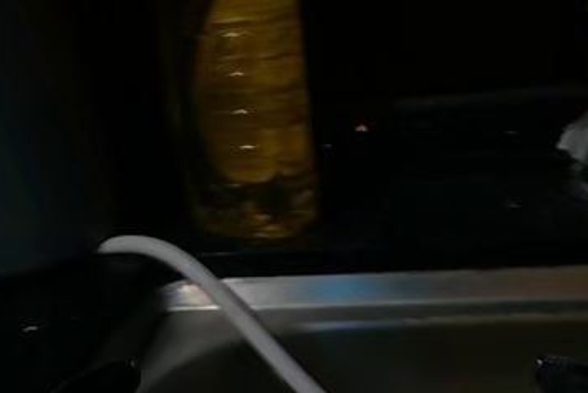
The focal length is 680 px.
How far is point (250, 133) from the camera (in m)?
0.402
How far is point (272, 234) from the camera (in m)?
0.418
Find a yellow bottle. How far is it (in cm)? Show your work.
Pixel: (237, 67)
Edge pixels: (172, 74), (302, 60)
Apparent size = √((302 − 172)² + (74 − 60)²) = 131 px
True size ≈ 7.8 cm
Distance from the camera = focal length × true size ÷ apparent size = 680 × 7.8 ÷ 131 = 40.5 cm
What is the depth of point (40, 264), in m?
0.398
